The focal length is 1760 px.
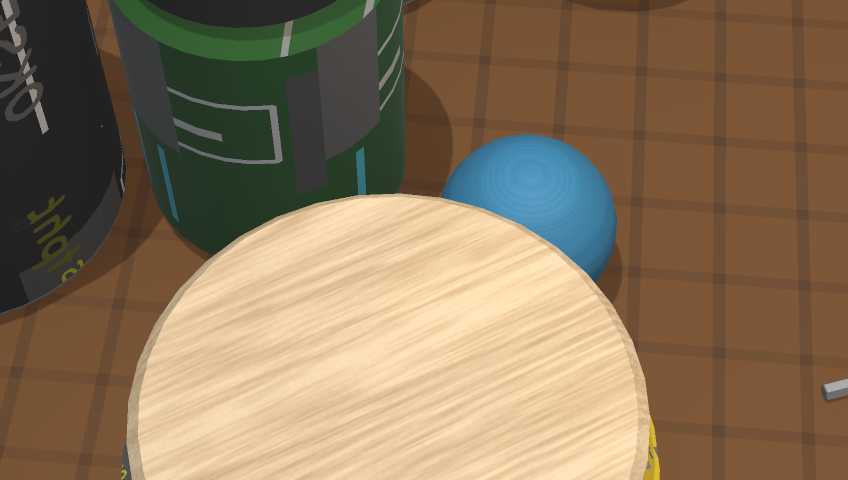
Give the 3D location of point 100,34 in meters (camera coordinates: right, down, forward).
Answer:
(-0.081, -0.052, 0.443)

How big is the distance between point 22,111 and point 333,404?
0.114m

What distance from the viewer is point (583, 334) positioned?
0.902ft

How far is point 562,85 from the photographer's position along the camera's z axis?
43.4cm

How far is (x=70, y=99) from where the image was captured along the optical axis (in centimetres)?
36.2

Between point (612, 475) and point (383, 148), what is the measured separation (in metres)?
0.139

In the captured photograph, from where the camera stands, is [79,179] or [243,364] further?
[79,179]

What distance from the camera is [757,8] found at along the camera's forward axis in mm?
447

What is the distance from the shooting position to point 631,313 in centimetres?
40.0

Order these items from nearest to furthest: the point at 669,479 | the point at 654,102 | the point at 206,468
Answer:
the point at 206,468
the point at 669,479
the point at 654,102

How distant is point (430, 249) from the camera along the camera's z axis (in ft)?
0.929

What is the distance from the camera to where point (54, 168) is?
1.210 feet

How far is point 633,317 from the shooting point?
39.9 centimetres

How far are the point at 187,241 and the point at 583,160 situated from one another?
9.6 centimetres

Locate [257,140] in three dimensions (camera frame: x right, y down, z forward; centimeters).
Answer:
(-3.4, -2.0, 35.8)

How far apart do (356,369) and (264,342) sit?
0.050 ft

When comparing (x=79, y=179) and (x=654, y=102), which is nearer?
(x=79, y=179)

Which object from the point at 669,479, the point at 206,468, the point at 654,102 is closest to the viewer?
the point at 206,468

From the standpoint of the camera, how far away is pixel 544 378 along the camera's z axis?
271 mm

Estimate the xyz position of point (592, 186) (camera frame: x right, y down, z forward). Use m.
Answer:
(0.036, -0.011, 0.376)

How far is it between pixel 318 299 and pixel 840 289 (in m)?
0.168

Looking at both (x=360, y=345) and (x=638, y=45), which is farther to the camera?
(x=638, y=45)

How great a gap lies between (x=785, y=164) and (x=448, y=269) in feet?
0.540
